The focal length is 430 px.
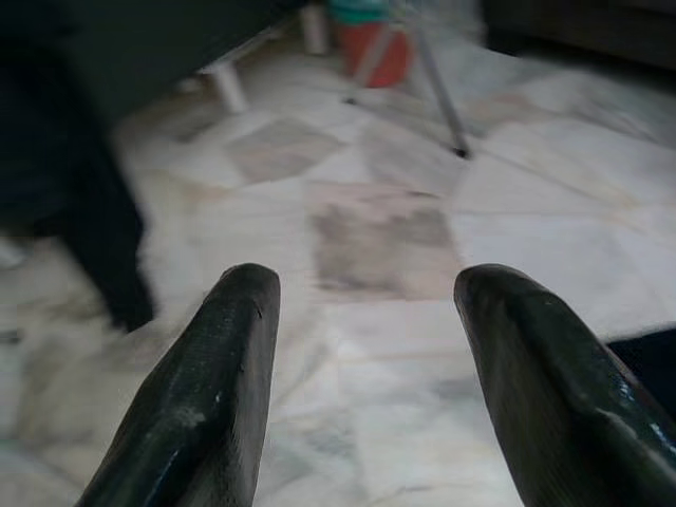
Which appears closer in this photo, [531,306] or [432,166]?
[531,306]

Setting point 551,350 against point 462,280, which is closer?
point 551,350

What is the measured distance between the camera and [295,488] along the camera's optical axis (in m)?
0.67

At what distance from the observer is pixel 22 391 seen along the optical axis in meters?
0.84

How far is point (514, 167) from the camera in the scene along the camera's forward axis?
101.3 centimetres

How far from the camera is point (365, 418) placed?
0.73 m

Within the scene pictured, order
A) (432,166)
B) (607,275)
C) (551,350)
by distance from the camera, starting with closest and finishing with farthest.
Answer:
(551,350)
(607,275)
(432,166)

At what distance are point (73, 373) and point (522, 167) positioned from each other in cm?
105.1

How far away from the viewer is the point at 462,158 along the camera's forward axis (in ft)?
3.45

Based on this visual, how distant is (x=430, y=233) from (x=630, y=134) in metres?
0.56

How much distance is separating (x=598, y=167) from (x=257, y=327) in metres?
1.10

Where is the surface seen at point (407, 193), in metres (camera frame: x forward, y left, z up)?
(1.001, -0.135, 0.144)

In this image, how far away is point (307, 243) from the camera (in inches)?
37.33

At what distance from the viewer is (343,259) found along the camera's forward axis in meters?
0.91

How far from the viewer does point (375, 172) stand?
105.6cm

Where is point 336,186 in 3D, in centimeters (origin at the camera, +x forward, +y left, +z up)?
(104.2, 2.8, 16.8)

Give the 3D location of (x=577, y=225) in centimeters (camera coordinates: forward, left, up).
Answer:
(89.6, -46.9, 6.5)

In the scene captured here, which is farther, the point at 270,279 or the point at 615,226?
the point at 615,226

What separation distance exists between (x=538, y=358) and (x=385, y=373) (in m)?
0.73

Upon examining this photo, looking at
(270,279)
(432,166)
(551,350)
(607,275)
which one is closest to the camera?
(551,350)

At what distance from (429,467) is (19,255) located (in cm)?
101.1

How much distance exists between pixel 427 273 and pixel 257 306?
2.676 ft

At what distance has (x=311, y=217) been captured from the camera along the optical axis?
99.2cm
